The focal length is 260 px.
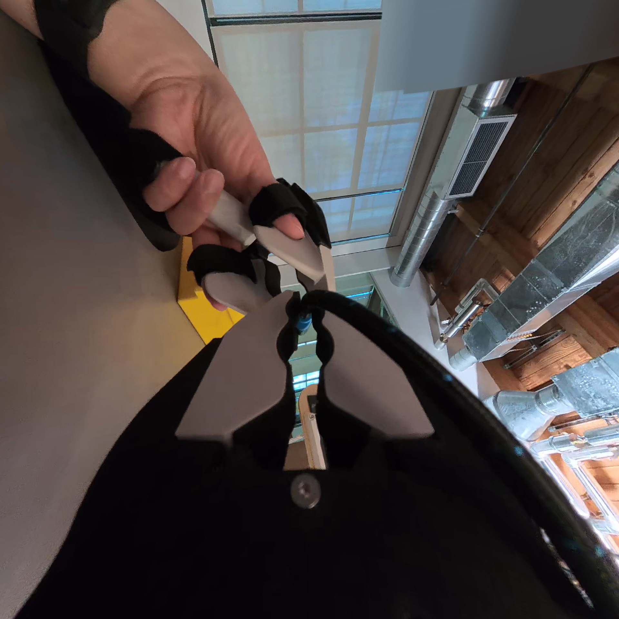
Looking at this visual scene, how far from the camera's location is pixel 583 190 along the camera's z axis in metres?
2.12

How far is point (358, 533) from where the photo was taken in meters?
0.04

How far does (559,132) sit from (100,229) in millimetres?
3322

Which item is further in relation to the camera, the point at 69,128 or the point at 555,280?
the point at 555,280

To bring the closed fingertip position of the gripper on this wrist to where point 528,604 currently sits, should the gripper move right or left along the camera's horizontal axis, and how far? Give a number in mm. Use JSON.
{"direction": "right", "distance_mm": 33}

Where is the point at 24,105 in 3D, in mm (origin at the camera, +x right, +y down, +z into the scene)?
(-151, -108, 138)

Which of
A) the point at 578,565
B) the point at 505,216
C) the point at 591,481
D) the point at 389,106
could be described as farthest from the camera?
the point at 505,216

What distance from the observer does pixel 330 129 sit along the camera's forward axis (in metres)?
2.67

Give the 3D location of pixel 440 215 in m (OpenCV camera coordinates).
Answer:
(1.437, -1.034, 2.847)

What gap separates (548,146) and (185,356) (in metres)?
3.33

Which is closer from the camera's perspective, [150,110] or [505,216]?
[150,110]

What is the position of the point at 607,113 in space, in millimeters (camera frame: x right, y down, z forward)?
(2159, -1419, 1879)

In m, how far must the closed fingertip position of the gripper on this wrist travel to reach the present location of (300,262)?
0.02

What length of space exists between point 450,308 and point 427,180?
171.7cm

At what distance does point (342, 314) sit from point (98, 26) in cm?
17.7

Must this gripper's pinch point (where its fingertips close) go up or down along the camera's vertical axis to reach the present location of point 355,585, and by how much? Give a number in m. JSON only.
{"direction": "down", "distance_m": 0.049}

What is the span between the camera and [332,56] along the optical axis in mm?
2218

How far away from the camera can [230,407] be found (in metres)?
0.07

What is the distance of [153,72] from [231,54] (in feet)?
8.95

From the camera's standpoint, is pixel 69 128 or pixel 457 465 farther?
pixel 69 128

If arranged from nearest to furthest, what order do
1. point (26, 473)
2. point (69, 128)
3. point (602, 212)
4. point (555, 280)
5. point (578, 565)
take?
point (578, 565) < point (26, 473) < point (69, 128) < point (602, 212) < point (555, 280)

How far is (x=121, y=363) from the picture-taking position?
179 millimetres

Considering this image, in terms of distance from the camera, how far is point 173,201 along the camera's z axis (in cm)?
15.4

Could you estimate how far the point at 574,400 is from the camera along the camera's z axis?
6.179 feet

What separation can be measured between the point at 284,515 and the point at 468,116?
2.89m

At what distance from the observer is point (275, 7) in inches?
75.38

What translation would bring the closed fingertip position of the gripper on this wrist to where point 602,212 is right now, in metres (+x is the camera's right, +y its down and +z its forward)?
(1.640, -0.533, 1.306)
